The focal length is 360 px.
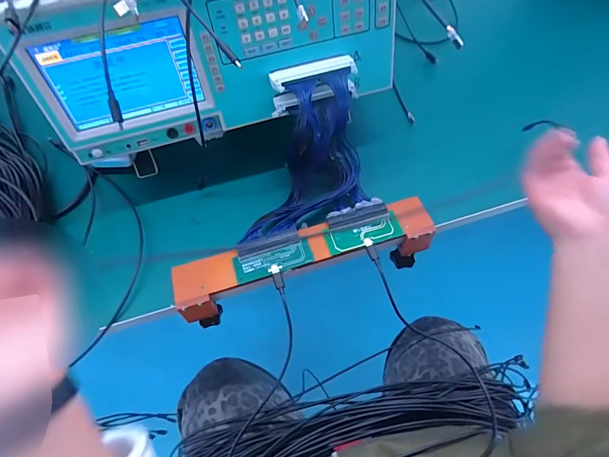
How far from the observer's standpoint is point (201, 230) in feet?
1.682

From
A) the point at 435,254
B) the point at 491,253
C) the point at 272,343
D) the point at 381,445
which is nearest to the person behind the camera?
the point at 381,445

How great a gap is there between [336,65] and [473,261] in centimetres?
56.1

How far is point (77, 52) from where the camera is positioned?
38.0cm

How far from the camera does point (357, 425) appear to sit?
472 millimetres

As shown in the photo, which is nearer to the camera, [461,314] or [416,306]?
[461,314]

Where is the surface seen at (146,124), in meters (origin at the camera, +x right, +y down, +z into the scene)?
(-0.196, -0.129, 0.447)

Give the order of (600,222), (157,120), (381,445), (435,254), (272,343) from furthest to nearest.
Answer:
(272,343) > (435,254) > (157,120) > (381,445) > (600,222)

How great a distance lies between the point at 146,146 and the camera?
1.531 ft

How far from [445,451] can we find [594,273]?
238mm

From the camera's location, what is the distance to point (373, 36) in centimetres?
44.6

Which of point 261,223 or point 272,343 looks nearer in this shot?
point 261,223

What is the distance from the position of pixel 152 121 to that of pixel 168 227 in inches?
5.49

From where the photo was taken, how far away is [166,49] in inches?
15.79

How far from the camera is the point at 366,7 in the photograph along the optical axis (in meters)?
0.421

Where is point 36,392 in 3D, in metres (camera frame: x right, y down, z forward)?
(-0.195, 0.120, 0.263)

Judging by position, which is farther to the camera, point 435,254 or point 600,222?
point 435,254

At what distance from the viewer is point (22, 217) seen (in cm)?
45.6

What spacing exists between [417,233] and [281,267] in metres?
0.182

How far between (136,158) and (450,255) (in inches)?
27.05

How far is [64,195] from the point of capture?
0.537 meters

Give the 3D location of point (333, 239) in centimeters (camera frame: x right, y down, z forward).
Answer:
(3.8, 1.4, 46.7)

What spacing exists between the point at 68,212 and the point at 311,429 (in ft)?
1.496
